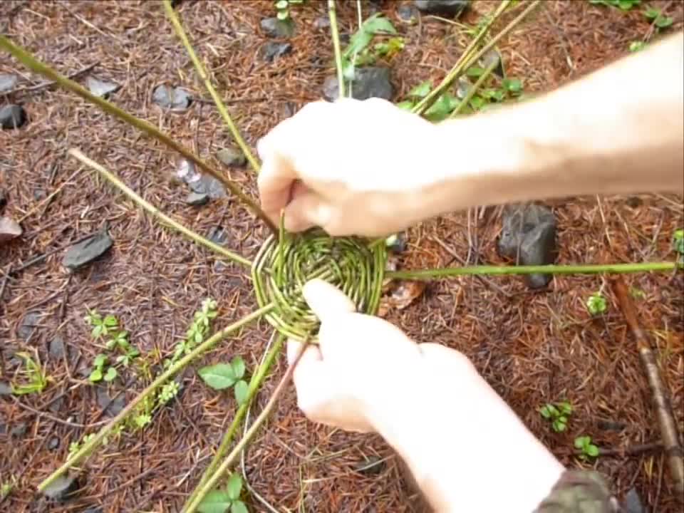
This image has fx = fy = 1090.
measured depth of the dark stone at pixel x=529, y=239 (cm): 90.7
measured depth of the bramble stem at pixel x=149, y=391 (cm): 71.7
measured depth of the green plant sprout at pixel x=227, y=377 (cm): 84.0
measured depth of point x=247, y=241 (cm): 90.3
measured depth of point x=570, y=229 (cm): 92.7
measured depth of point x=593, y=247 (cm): 92.3
